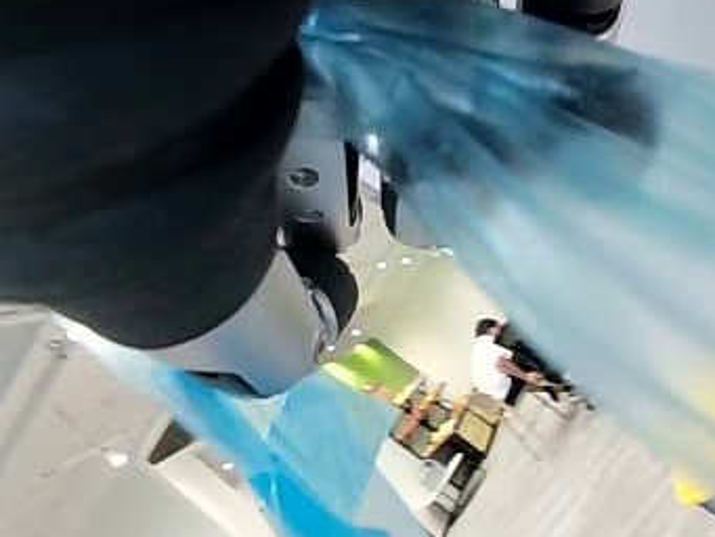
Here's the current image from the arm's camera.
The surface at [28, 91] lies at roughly 4.7 centimeters from the camera.
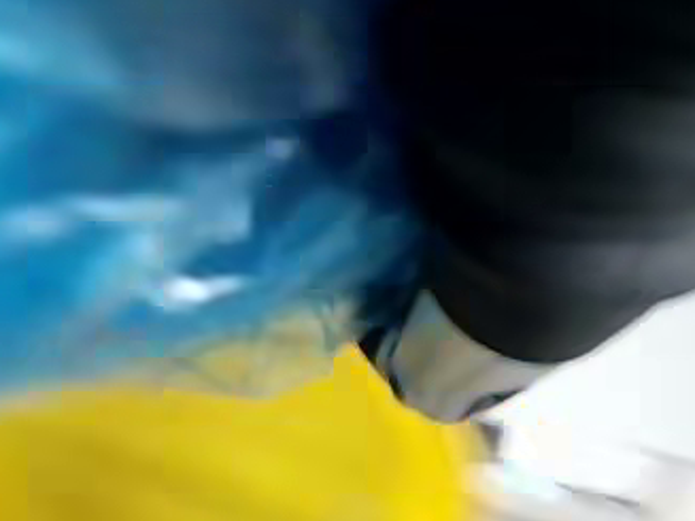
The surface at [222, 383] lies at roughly 10.6 centimeters from the camera.
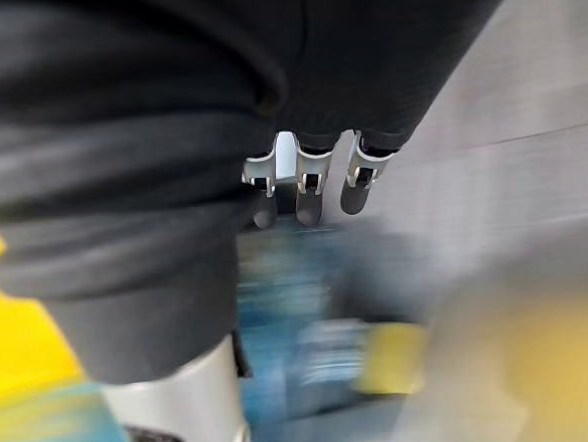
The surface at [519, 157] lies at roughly 53.5 centimeters from the camera.
